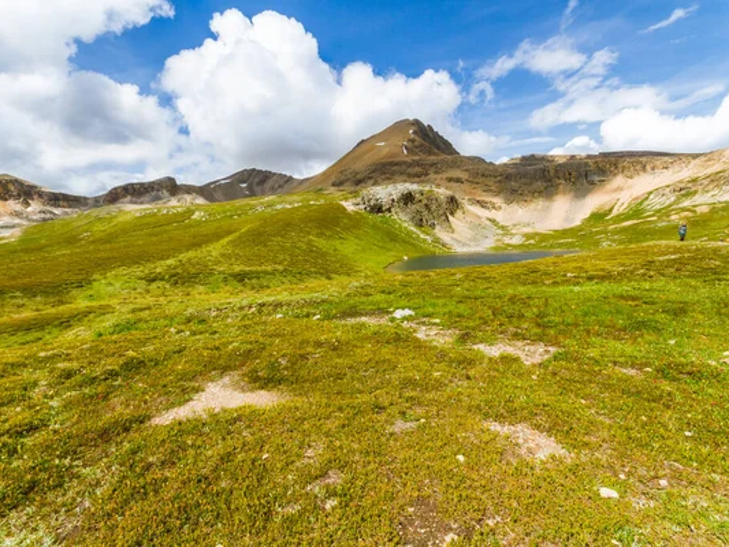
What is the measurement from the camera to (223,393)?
51.7 feet

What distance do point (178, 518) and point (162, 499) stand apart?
3.03 feet

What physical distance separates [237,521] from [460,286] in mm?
34998

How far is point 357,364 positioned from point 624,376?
1254 cm

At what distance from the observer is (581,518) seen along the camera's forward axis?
8.20 meters

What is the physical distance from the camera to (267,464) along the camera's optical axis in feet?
34.0

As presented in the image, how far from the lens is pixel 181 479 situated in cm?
966

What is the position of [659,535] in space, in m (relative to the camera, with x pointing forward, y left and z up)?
(7.88, -6.83, -6.09)

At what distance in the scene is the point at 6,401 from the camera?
14.5 meters

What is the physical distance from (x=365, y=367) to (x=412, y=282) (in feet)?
94.7

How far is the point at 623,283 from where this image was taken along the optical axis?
32.4 m

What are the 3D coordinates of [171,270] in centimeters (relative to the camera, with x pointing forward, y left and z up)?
(7431, 4441, 58)

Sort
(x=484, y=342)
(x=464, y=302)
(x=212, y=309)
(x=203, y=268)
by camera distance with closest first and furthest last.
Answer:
(x=484, y=342) < (x=464, y=302) < (x=212, y=309) < (x=203, y=268)

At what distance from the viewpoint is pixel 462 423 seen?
1245cm

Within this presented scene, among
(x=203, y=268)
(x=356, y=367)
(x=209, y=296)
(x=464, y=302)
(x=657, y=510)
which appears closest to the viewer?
(x=657, y=510)

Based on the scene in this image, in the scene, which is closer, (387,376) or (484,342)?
(387,376)

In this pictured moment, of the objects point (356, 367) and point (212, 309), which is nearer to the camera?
point (356, 367)

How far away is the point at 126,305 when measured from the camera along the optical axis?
45.5 meters

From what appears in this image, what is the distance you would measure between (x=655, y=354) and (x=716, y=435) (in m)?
7.21

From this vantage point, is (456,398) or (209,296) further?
(209,296)

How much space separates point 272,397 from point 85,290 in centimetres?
6474

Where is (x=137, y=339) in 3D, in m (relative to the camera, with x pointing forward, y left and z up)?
(24.22, 17.11, -5.06)

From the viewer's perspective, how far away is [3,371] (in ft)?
58.5
